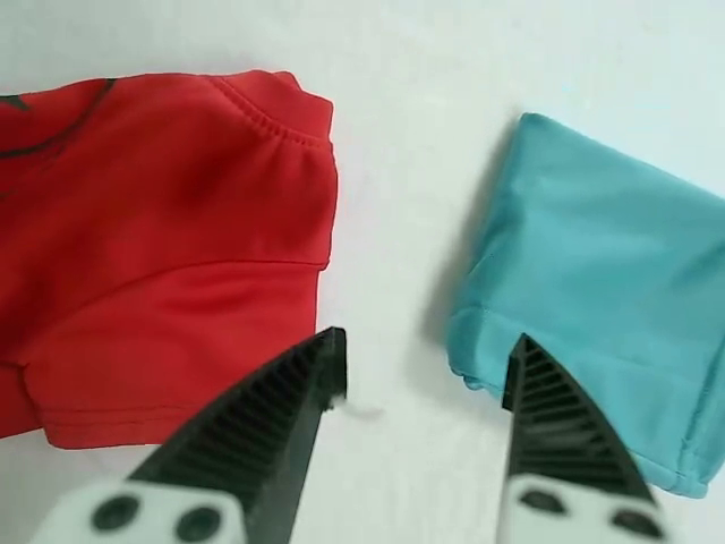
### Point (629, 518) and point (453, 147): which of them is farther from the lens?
Point (453, 147).

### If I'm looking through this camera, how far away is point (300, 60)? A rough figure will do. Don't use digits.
Twenty-five centimetres.

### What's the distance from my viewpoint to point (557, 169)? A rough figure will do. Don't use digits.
Twenty-four centimetres.

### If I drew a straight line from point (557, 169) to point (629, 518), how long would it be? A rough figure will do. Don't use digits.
Nineteen centimetres.

